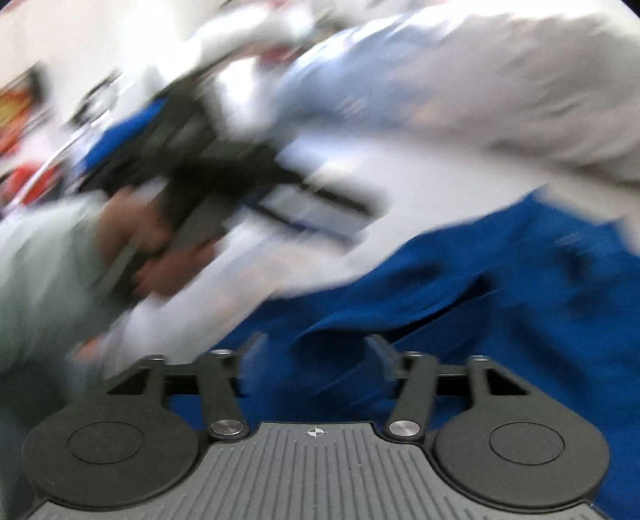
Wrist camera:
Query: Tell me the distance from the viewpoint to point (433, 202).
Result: From the lens, point (433, 202) is about 0.386 m away.
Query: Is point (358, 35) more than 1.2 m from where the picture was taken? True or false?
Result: False.
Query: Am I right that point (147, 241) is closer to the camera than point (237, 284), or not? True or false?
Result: True.
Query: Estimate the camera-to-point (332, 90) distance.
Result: Seen from the camera, point (332, 90) lies at a depth of 0.712 m.
